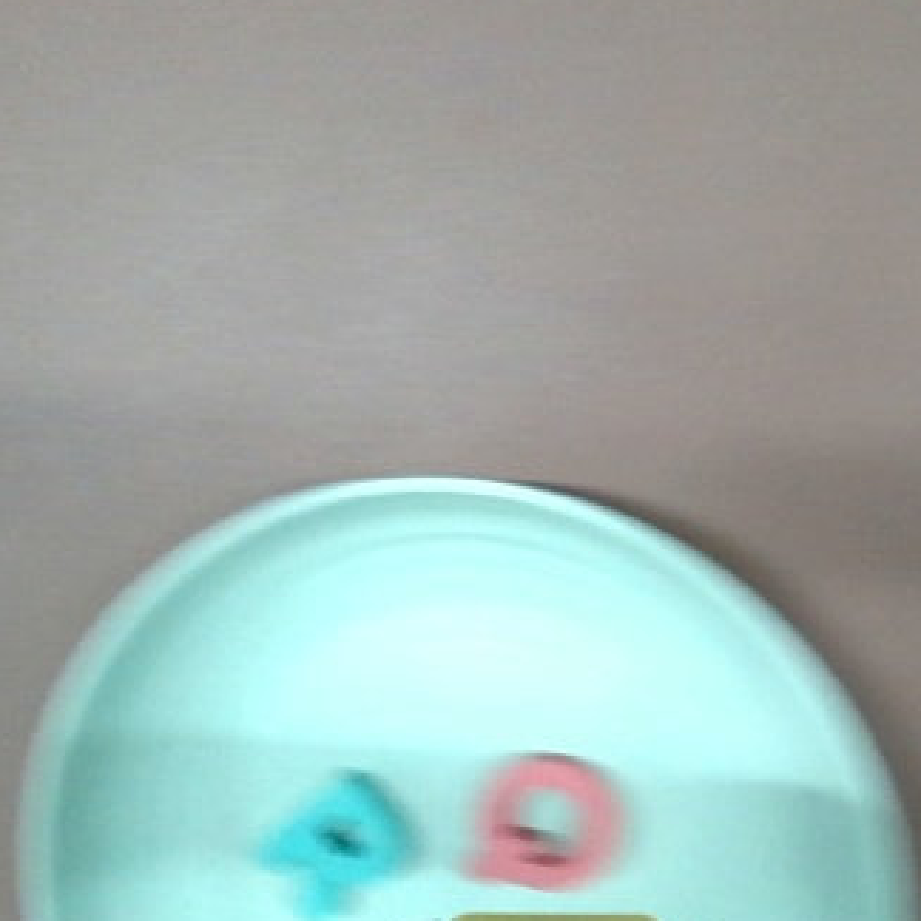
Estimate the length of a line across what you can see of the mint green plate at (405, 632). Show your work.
Actual size ≈ 19.4 cm
Edge pixels: (27, 793), (894, 796)
Size in pixels = √((894 − 27)² + (796 − 793)²) = 867 px
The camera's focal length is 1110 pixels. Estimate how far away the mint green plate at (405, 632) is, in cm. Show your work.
Distance = focal length × actual size / size in pixels = 1110 × 19.4 / 867 = 24.8 cm
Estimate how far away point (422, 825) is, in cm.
26.7
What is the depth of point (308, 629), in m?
0.259
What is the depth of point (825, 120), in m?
0.232
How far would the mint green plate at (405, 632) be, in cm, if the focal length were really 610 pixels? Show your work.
Distance = focal length × actual size / size in pixels = 610 × 19.4 / 867 = 13.6 cm
